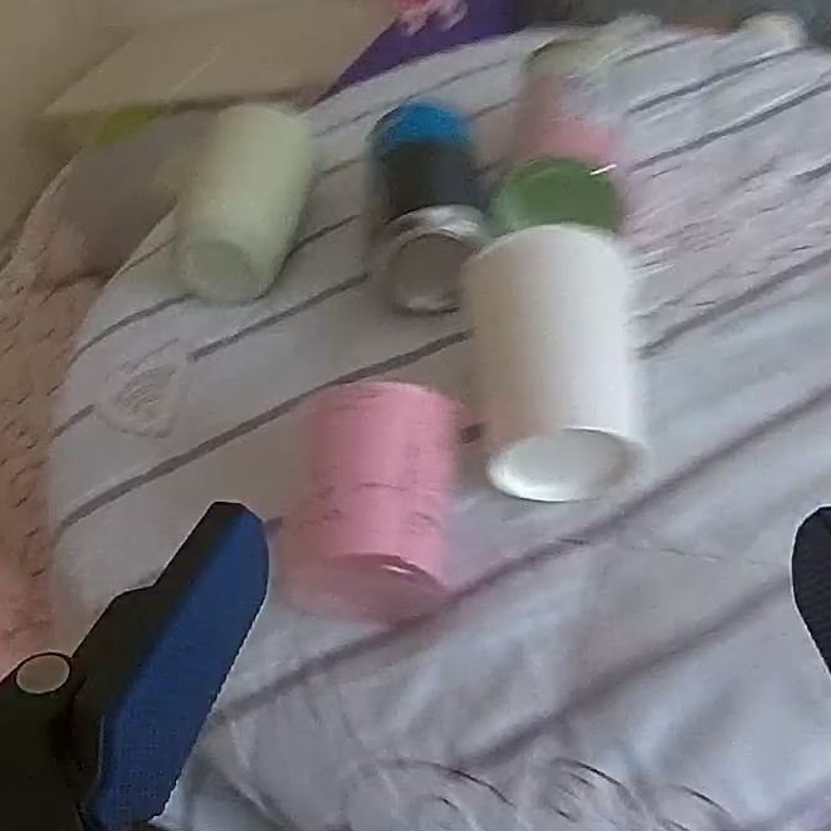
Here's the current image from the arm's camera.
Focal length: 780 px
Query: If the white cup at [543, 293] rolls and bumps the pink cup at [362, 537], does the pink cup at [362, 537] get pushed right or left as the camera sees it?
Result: left
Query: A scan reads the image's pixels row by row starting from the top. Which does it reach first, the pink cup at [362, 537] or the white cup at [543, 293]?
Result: the white cup
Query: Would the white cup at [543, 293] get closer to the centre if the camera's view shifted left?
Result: no
